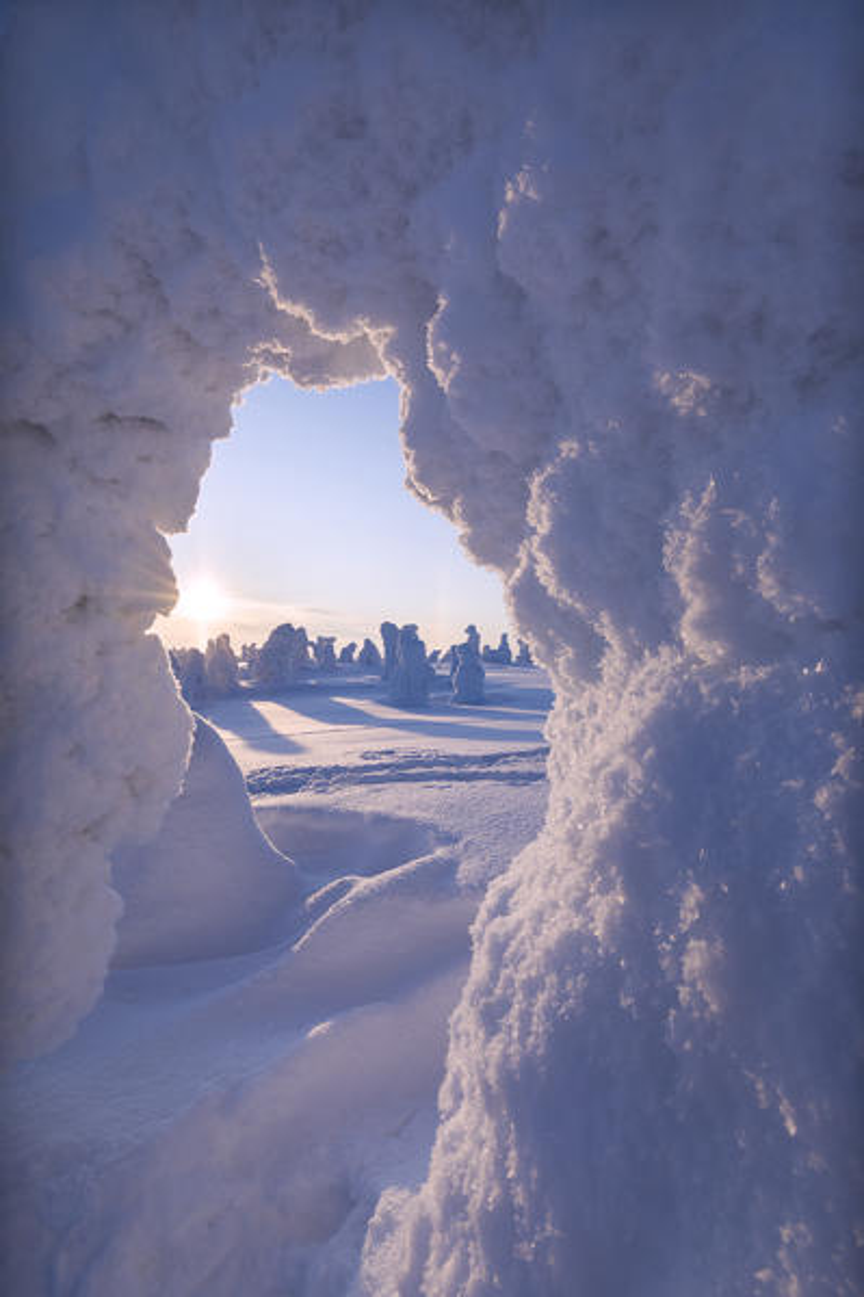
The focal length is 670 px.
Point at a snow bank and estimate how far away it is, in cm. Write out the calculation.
Location: (204, 871)
Edge pixels: (180, 962), (230, 754)
Span in the image = √((230 − 180)² + (962 − 754)²) = 214 px
Actual span ≈ 130.0 cm
Depth = focal length × actual span / span in the image = 670 × 130.0 / 214 = 407.0 cm
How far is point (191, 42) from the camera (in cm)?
239.8
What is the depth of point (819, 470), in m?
1.926
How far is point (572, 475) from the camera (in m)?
2.172
